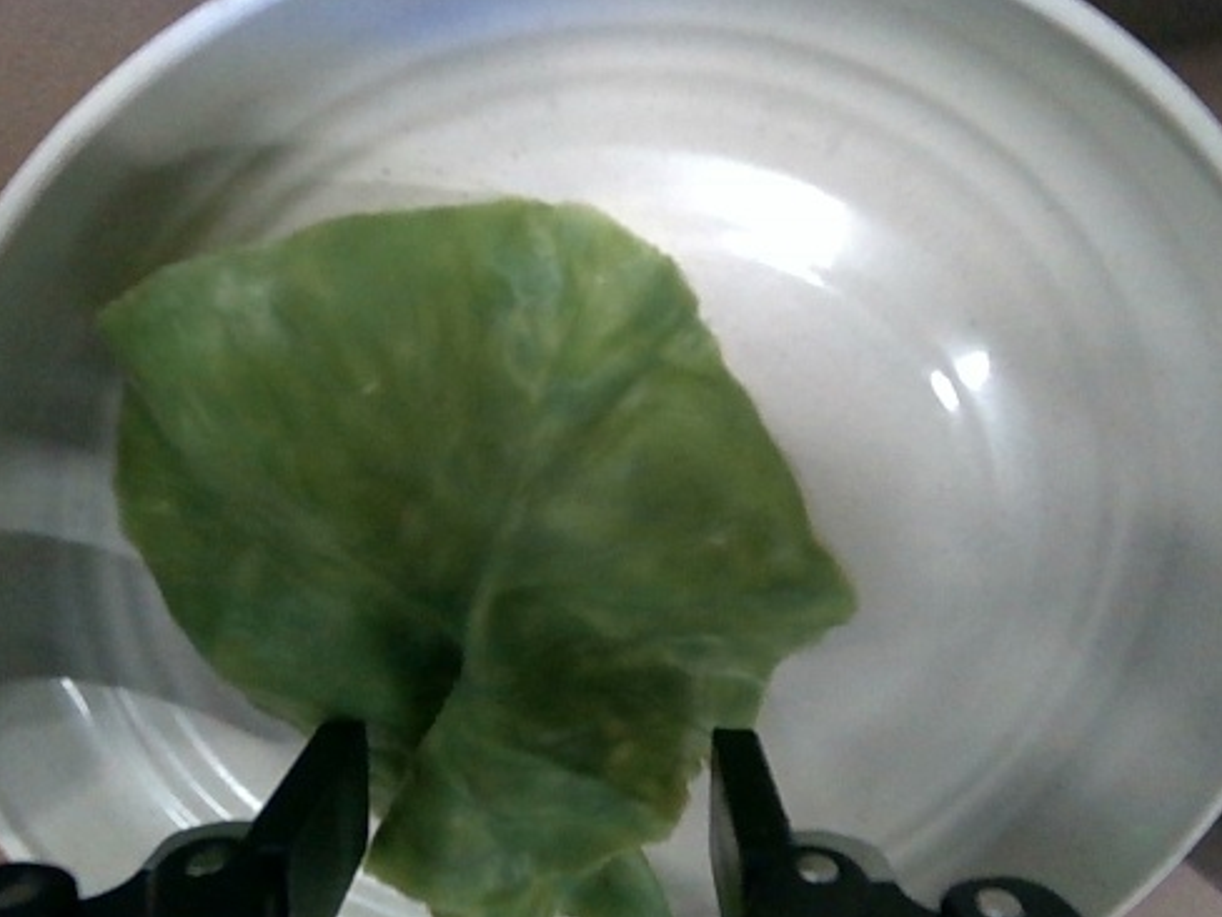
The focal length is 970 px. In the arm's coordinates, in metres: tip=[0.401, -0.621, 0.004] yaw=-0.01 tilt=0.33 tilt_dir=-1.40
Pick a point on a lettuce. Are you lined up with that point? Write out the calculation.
Lettuce: pixel (454, 552)
Where the gripper would land: (537, 803)
Gap right in the picture ≈ -0.009 m
Gap up in the picture ≈ 0.054 m
Picture right, in the arm's axes = (cos(yaw), sin(yaw)) = (cos(-0.01), sin(-0.01)) = (1.000, -0.010)
Picture up, in the arm's axes = (-sin(yaw), cos(yaw)) = (0.010, 1.000)
Move = gap right × picture right + gap up × picture up = -0.009 × (1.000, -0.010) + 0.054 × (0.010, 1.000) = (-0.008, 0.054) m
New position = tip + move = (0.401, -0.621) + (-0.008, 0.054) = (0.393, -0.567) m
Length of the move = √((-0.008)² + 0.054²) = 0.055 m
Lined up (within 0.02 m)? 0.055 ≥ 0.02, so no
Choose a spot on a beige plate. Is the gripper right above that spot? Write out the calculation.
Beige plate: pixel (1042, 326)
Where the gripper would land: (537, 803)
Gap right in the picture ≈ 0.077 m
Gap up in the picture ≈ 0.079 m
Picture right, in the arm's axes = (cos(yaw), sin(yaw)) = (cos(-0.01), sin(-0.01)) = (1.000, -0.010)
Picture up, in the arm's axes = (-sin(yaw), cos(yaw)) = (0.010, 1.000)
Move = gap right × picture right + gap up × picture up = 0.077 × (1.000, -0.010) + 0.079 × (0.010, 1.000) = (0.078, 0.078) m
New position = tip + move = (0.401, -0.621) + (0.078, 0.078) = (0.479, -0.543) m
Length of the move = √(0.078² + 0.078²) = 0.110 m
Lined up (within 0.02 m)? 0.110 ≥ 0.02, so no
